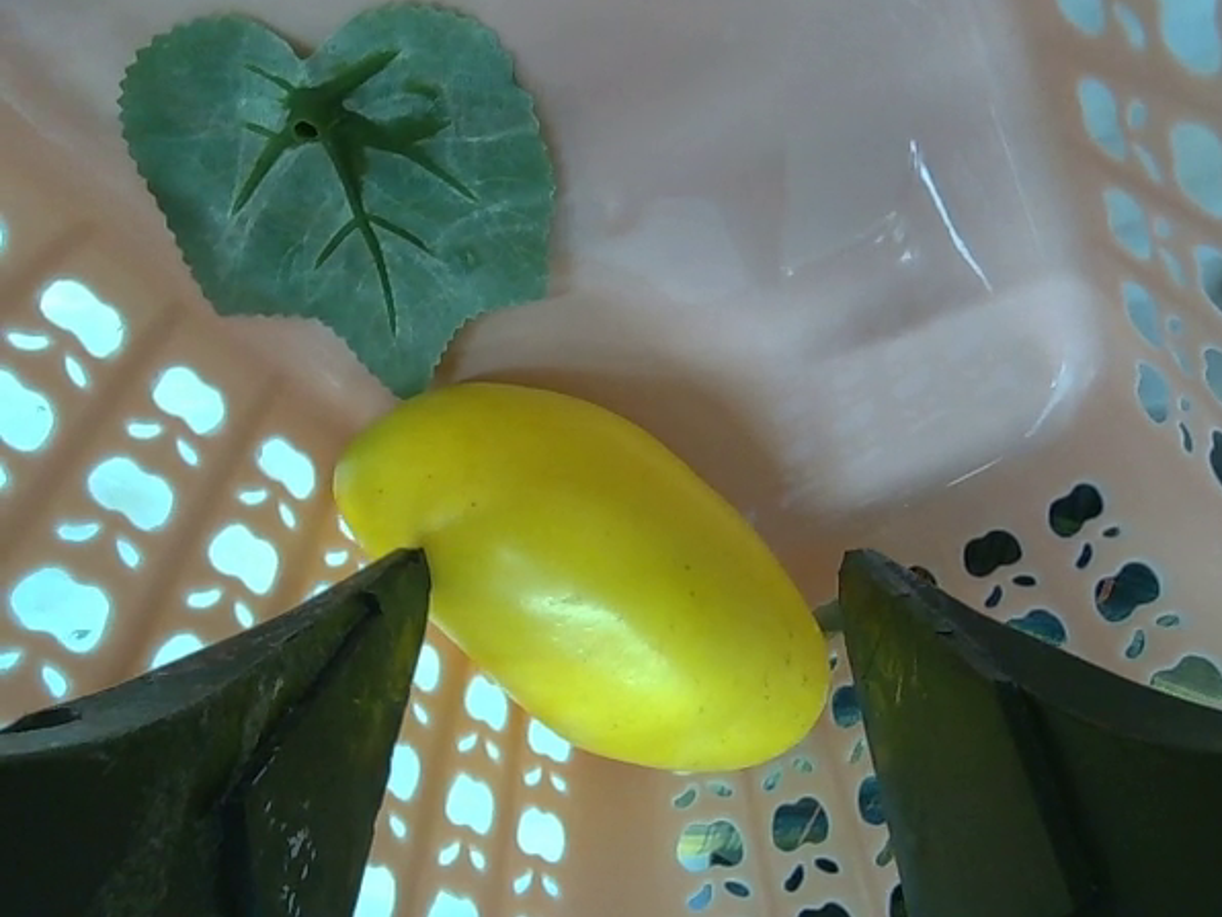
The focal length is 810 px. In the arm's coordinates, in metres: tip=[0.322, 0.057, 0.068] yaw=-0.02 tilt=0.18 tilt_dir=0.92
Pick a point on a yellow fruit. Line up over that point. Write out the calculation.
Yellow fruit: at (603, 585)
Going straight down, the gripper lands at: (635, 548)
Offset right in the picture ~ -0.006 m
Offset up in the picture ~ -0.001 m
Picture right, in the arm's axes = (cos(yaw), sin(yaw)) = (cos(-0.02), sin(-0.02)) = (1.000, -0.020)
Picture up, in the arm's axes = (-sin(yaw), cos(yaw)) = (0.020, 1.000)
Move = offset right * picture right + offset up * picture up = -0.006 * (1.000, -0.020) + (-0.001) * (0.020, 1.000) = (-0.006, -0.001) m
Target = tip + move = (0.322, 0.057) + (-0.006, -0.001) = (0.316, 0.056) m
Distance to move = sqrt((-0.006)**2 + (-0.001)**2) = 0.006 m
Lined up before the move (within 0.02 m)? 0.006 < 0.02, so yes
